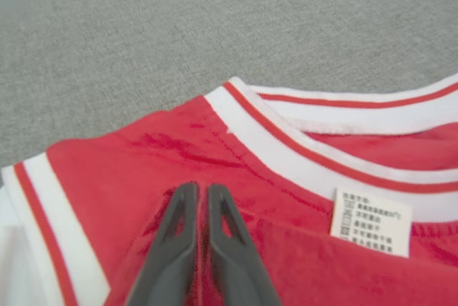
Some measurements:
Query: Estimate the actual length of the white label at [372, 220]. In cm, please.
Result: The longest visible dimension of the white label at [372, 220] is 2.6 cm.
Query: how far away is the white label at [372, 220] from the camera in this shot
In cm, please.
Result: The camera is separated from the white label at [372, 220] by 11.1 cm.
